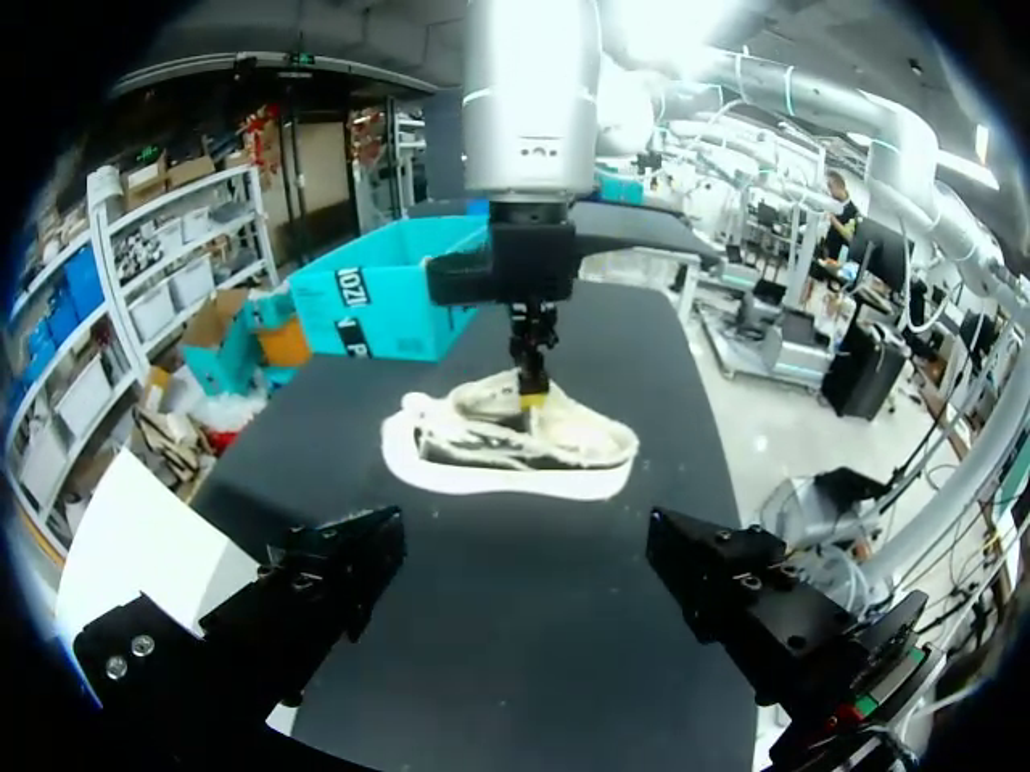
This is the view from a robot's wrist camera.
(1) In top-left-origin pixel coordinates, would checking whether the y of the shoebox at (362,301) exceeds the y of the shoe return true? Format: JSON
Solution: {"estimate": "no"}
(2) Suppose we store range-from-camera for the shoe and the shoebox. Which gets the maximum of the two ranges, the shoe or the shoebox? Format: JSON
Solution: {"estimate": "the shoebox"}
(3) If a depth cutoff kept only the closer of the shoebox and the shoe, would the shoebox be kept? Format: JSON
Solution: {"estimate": "no"}
